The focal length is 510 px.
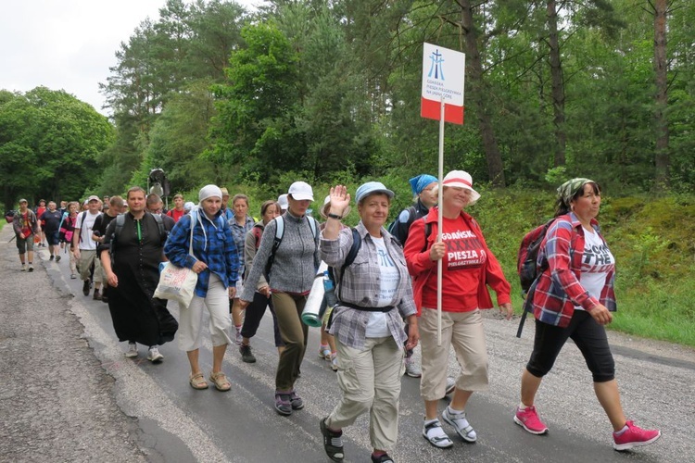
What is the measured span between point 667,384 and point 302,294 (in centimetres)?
367

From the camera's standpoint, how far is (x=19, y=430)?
4031mm

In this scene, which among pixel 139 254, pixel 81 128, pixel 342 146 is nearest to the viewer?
pixel 139 254

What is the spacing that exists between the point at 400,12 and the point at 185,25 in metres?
36.0

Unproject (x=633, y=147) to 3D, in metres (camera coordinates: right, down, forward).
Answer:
(7.42, -2.18, 13.14)

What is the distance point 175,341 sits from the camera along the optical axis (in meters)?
6.87

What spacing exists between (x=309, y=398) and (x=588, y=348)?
246cm

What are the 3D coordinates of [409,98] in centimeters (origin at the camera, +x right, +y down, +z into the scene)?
(194, -418, 1591)

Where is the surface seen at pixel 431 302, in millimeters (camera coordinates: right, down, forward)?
(634, 536, 3828)

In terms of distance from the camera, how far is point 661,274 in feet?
30.5

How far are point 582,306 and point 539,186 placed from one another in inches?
506

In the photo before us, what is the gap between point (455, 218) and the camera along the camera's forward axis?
3924 millimetres

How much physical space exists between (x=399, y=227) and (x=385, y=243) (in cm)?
154

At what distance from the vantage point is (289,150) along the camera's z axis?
2495 cm

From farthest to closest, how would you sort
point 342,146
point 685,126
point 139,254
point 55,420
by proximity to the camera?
point 342,146 → point 685,126 → point 139,254 → point 55,420

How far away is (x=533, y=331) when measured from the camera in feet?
23.5

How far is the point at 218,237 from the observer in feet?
17.0

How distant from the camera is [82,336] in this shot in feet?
23.1

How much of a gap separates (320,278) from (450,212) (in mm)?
1168

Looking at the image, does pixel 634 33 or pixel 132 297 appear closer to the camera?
pixel 132 297

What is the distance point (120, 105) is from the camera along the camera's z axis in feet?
170

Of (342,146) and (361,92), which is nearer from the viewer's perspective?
(361,92)

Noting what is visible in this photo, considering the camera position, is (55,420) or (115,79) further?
(115,79)
